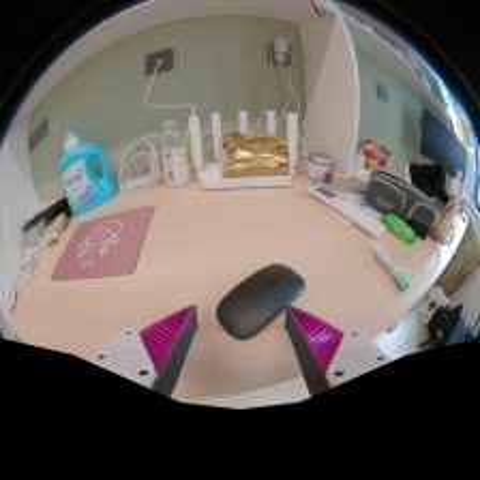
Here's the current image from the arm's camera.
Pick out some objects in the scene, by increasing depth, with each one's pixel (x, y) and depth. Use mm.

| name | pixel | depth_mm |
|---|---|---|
| black computer mouse | [268, 290] | 204 |
| pink mouse pad | [110, 245] | 305 |
| white remote control | [322, 193] | 373 |
| gold foil package | [243, 155] | 397 |
| clear plastic bottle | [174, 159] | 411 |
| small white jar | [320, 166] | 428 |
| white wifi router | [211, 174] | 439 |

